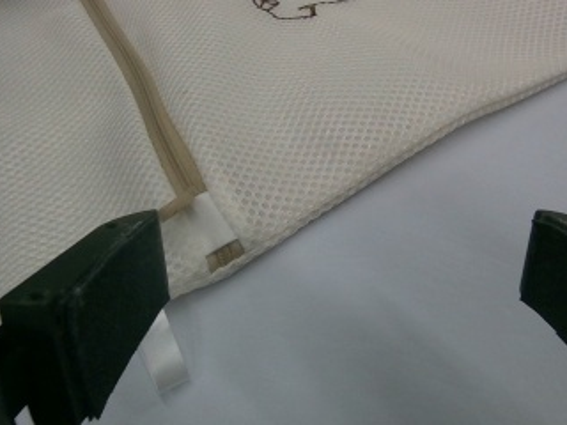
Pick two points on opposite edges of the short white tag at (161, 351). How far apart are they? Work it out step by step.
Real span ≈ 1.2 cm
Opposite edges: (144, 358), (177, 345)
Span in pixels = sqrt((177 - 144)^2 + (358 - 345)^2) = 35 px
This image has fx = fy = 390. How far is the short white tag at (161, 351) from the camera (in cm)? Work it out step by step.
Distance = focal length * real span / span in pixels = 390 * 1.2 / 35 = 13.4 cm
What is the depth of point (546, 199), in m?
0.16
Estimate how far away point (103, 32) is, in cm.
23.5
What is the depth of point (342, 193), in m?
0.16
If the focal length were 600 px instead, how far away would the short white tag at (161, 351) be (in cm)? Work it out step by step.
Distance = focal length * real span / span in pixels = 600 * 1.2 / 35 = 20.6 cm
